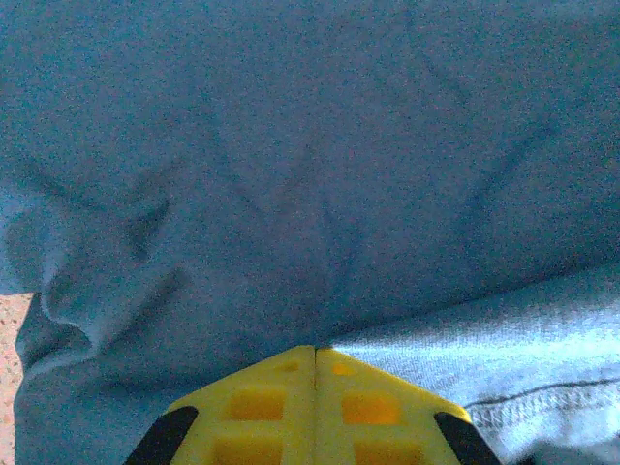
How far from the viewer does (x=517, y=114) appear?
123 mm

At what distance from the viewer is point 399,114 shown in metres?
0.133

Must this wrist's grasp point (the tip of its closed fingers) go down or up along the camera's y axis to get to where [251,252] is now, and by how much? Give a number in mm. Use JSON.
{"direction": "up", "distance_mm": 27}

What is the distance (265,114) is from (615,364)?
141 mm

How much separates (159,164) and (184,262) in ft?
0.139

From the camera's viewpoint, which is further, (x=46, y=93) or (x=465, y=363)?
(x=46, y=93)

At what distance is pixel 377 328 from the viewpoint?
0.400 feet

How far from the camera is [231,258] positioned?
14.3 cm

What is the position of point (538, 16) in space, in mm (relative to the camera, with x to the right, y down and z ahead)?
(76, -71, 124)

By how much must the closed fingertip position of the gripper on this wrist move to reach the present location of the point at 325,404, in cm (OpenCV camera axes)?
(0.2, -0.4, -2.8)

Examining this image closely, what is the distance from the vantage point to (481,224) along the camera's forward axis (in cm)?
12.3

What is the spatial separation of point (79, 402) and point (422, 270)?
14.2cm

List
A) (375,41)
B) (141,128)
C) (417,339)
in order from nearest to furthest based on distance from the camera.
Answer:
(417,339) < (375,41) < (141,128)

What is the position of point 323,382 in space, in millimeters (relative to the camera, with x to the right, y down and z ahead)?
(3, 29, 73)

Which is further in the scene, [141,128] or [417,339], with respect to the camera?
[141,128]

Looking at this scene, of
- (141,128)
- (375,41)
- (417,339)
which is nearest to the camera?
(417,339)

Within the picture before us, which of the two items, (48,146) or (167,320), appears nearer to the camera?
(167,320)

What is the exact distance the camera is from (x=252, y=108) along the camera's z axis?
0.484ft

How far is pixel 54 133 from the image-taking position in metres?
0.166

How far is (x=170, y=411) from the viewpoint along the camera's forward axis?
63mm

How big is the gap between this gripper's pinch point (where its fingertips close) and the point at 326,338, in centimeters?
3.7

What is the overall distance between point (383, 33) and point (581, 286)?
10.6 cm

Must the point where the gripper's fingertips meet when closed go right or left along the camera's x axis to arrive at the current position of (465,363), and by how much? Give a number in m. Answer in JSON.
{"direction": "right", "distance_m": 0.046}

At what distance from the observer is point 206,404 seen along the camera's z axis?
0.212ft

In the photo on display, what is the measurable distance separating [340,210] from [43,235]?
12.3 centimetres

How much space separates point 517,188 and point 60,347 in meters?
0.183

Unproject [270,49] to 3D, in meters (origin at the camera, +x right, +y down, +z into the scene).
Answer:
(-0.015, -0.071, 0.147)
